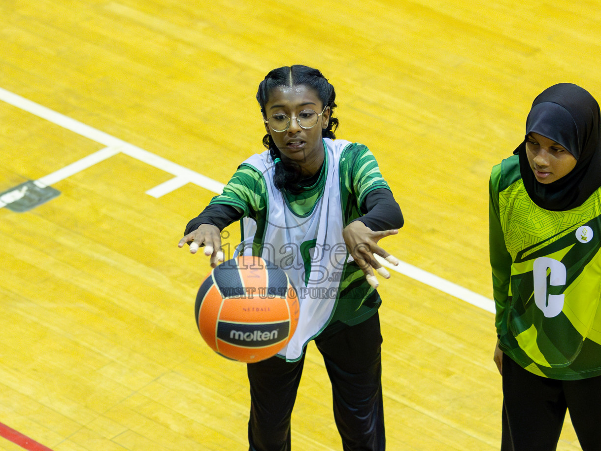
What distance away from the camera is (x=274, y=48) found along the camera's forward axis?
21.0m

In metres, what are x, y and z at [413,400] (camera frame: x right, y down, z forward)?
(0.67, 1.05, 12.85)

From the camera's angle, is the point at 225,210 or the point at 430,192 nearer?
the point at 225,210

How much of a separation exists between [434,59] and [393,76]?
0.72m

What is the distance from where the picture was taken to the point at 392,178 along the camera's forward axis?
17267 millimetres

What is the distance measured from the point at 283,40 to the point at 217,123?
2820 millimetres

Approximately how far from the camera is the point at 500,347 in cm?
930

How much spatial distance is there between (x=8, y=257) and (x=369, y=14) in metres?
7.76

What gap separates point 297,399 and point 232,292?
4.32m

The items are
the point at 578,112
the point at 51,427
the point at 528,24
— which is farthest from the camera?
the point at 528,24

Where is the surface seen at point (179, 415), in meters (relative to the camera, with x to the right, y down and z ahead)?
(-0.72, 1.12, 12.65)

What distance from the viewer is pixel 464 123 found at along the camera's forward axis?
18.7 m

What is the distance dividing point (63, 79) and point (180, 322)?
6.19 m

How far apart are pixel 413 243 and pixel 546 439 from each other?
6.65m

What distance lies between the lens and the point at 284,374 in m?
9.52

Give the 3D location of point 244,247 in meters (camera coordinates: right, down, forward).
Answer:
(-0.25, 0.10, 9.45)

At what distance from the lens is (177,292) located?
48.7 feet

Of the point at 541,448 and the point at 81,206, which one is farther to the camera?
the point at 81,206

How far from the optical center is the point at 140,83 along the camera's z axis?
19886 mm

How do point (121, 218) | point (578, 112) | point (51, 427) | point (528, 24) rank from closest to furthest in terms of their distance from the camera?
1. point (578, 112)
2. point (51, 427)
3. point (121, 218)
4. point (528, 24)

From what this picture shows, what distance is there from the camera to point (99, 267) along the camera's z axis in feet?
50.2

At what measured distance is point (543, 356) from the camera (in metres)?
8.81

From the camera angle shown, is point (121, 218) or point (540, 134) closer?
point (540, 134)
